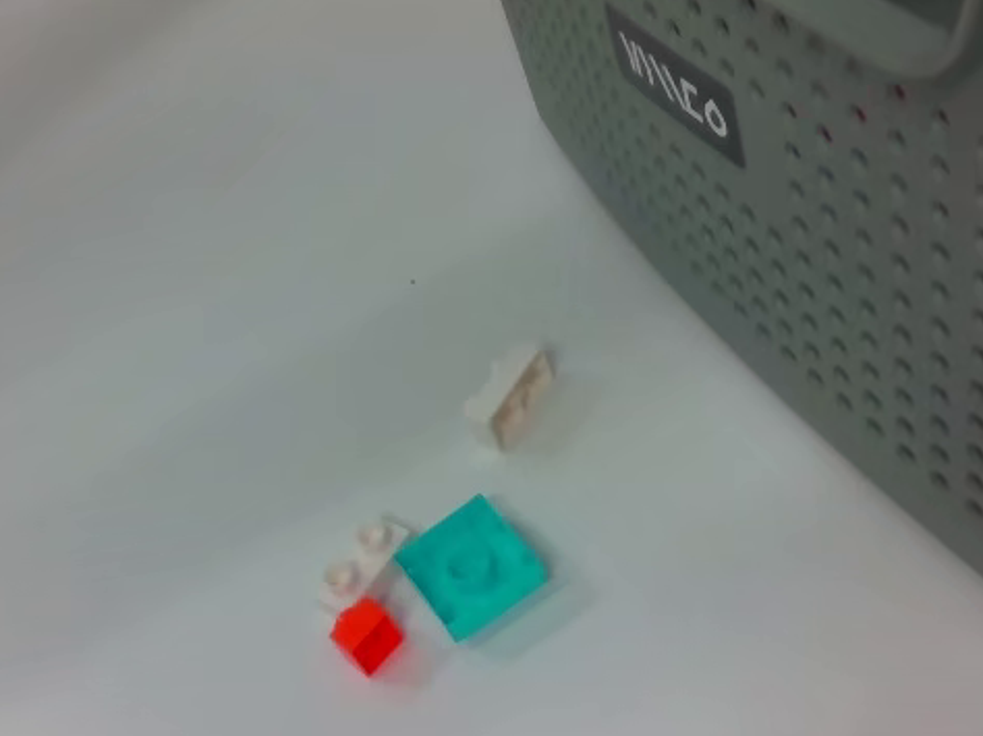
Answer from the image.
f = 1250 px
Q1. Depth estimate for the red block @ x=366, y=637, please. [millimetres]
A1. The red block @ x=366, y=637 sits about 342 millimetres away.

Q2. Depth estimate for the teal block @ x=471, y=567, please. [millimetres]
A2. The teal block @ x=471, y=567 sits about 350 millimetres away.

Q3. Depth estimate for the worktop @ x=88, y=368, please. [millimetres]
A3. The worktop @ x=88, y=368 sits about 479 millimetres away.

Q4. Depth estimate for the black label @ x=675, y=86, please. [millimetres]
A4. The black label @ x=675, y=86 sits about 292 millimetres away.

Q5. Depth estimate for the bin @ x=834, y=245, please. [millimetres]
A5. The bin @ x=834, y=245 sits about 262 millimetres away.

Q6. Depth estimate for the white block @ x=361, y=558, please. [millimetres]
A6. The white block @ x=361, y=558 sits about 365 millimetres away.

